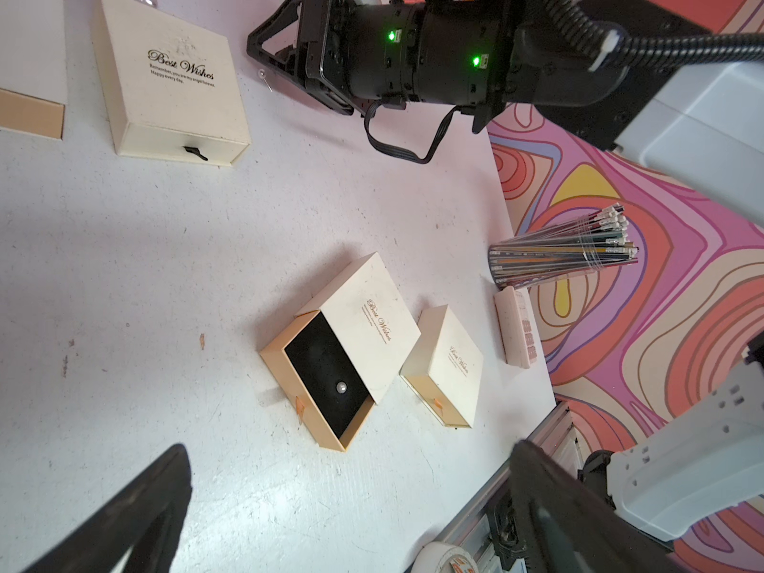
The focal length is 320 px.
Query: Is the jewelry box at [356, 308] beyond where the jaws end up after a 0.25 meters advance along their pointing direction? Write 1 for yes and 0 for no.
Result: 0
Query: Is the drawer at [278, 355] beyond where the jaws end up after a 0.2 meters advance along their pointing direction? Write 1 for yes and 0 for no.
Result: 0
Query: In which lateral direction, left or right, does the drawer at [278, 355] sit relative to the gripper?
Result: left
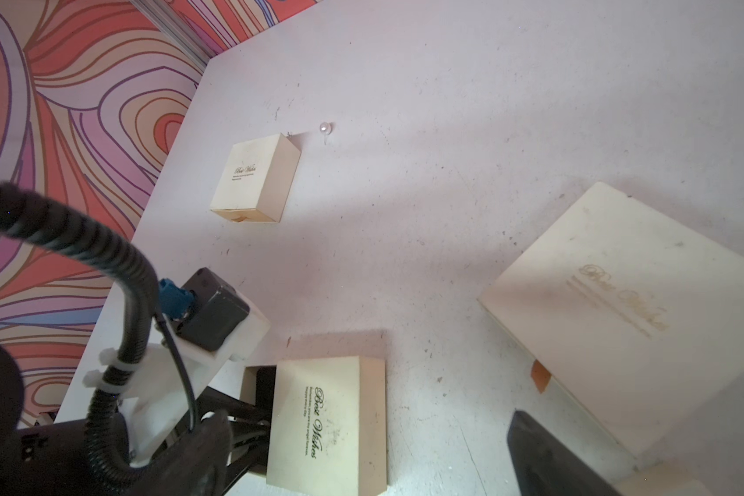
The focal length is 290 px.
Query: Is the larger cream box at [622, 306] beyond where the jaws end up after a 0.1 meters advance along their pointing direction? Write 1 for yes and 0 for no.
Result: 0
Query: In which lateral direction, left or right, does the larger cream box at [622, 306] sit relative to the gripper?
Result: right
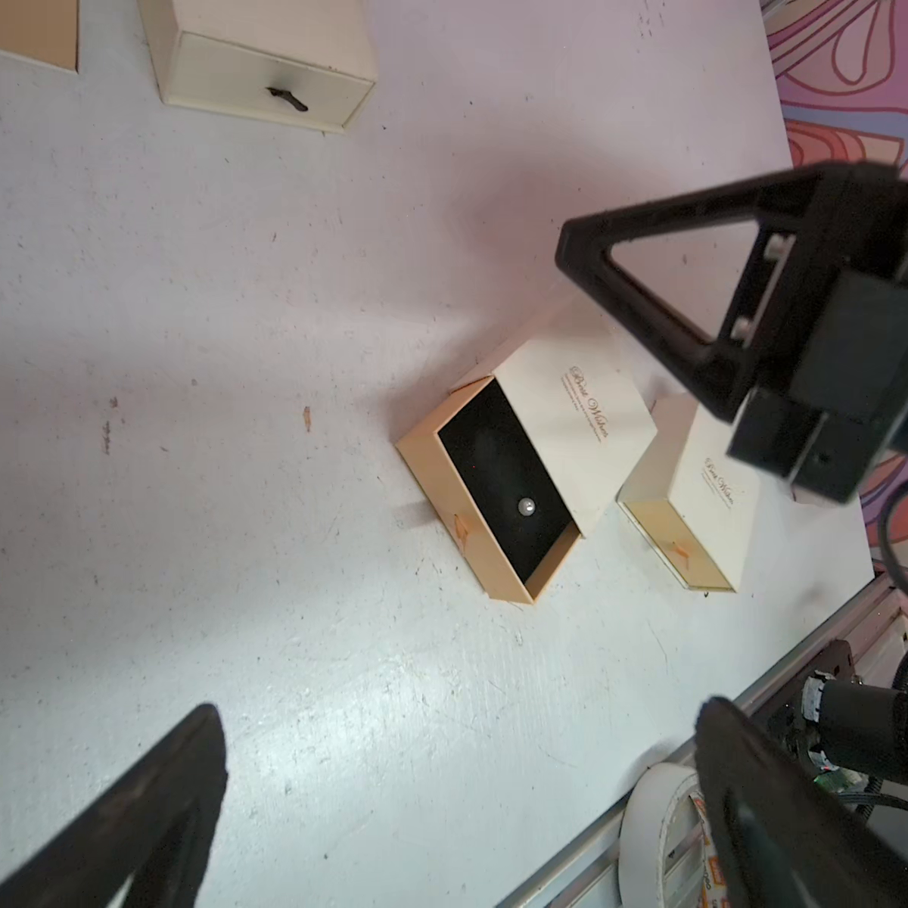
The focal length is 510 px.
Query: Is the single earring at [525, 507] beyond where the jaws end up after a 0.06 meters advance along their pointing direction? Write 1 for yes and 0 for no.
Result: 1
Query: In which lateral direction, left or right, does the single earring at [525, 507] sit relative to the gripper?
Result: right
